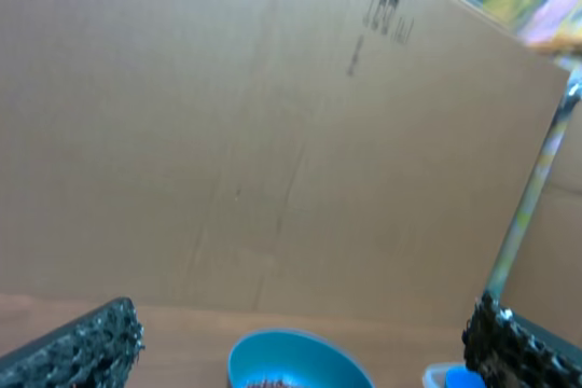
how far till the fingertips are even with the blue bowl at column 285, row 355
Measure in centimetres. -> Around 24.2 cm forward.
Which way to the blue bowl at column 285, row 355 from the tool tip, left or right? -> left
